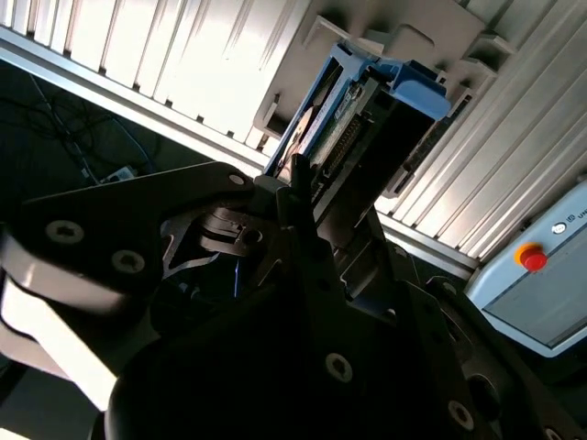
which is nearer, pixel (x=62, y=122) or pixel (x=493, y=137)
pixel (x=493, y=137)
Need depth of pixel (x=220, y=65) from the camera. (in centimeters)
about 40.8 cm
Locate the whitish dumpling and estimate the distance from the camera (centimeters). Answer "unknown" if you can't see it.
unknown
Q: distance between pixel (x=545, y=159) and the grey holder plate @ (x=413, y=40), in centimeters? Answer "unknown" if you can't see it.
about 31.2 cm
Point to the disk. Answer "unknown" if you can't see it.
(x=371, y=111)
